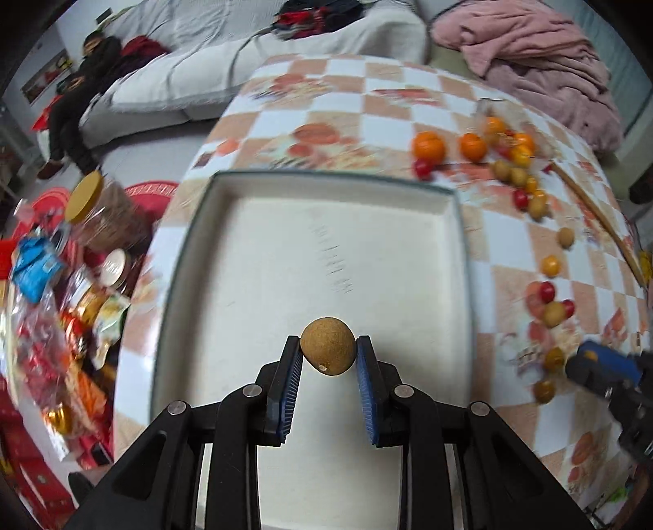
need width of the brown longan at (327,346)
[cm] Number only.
2.8
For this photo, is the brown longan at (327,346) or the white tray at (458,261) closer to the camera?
brown longan
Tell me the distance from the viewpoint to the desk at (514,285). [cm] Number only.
19.0
